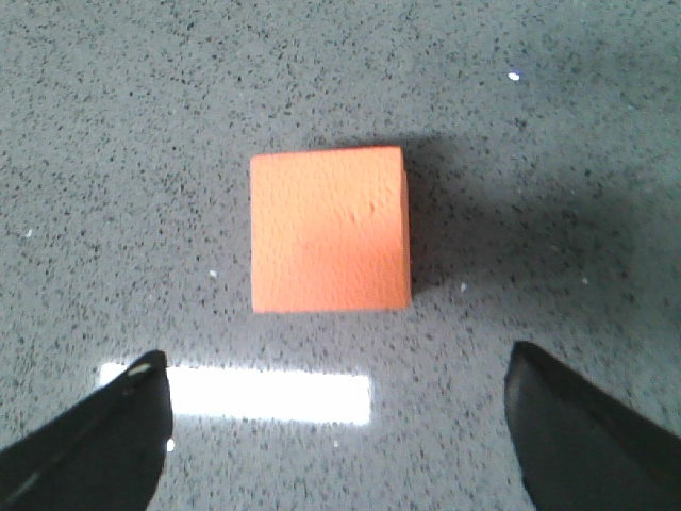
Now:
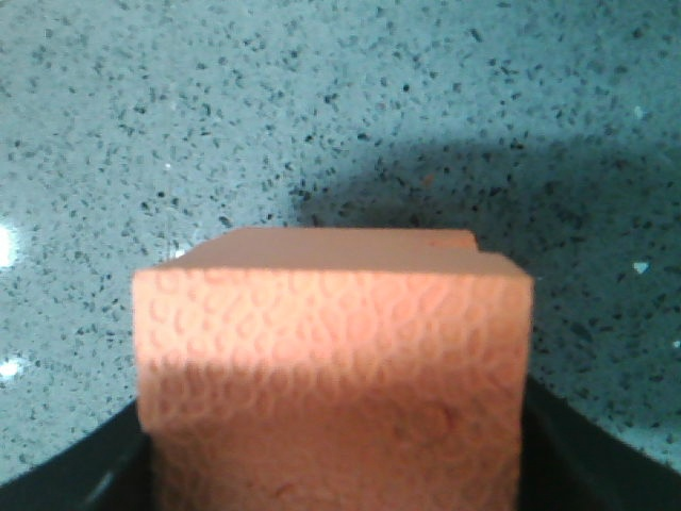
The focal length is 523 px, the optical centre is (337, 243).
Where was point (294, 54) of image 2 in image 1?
out of view
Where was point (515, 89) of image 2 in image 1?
[65, 188]
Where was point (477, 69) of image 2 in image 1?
[48, 179]
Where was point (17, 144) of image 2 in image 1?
out of view
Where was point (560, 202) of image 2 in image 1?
[88, 240]
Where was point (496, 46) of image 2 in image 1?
[56, 168]
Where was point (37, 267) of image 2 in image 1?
out of view
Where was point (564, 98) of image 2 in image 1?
[86, 191]
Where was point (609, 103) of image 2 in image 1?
[104, 192]
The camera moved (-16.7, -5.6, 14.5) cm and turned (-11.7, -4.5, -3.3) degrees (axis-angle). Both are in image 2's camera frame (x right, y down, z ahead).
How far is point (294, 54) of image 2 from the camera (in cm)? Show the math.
Match in image 1: out of view, so can't triangulate
Depth by eye ≈ 14.9 cm
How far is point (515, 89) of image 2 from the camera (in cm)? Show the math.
Match in image 1: (65, 188)
Lens distortion: small
Corrected for the turn = (65, 188) rotated by (11.7, 4.5, 3.3) degrees = (111, 65)
Disparity in x = 111 - 515 = -404 px
Pixels from centre = 111 - 337 = -226 px
Depth = (focal length × move right - pixels from centre × move ahead) / disparity = (523 × (-16.7) - (-226) × 14.5) / (-404) = (-8734.1 - (-3277)) / (-404) = -5457.1 / (-404) = 13.5 cm
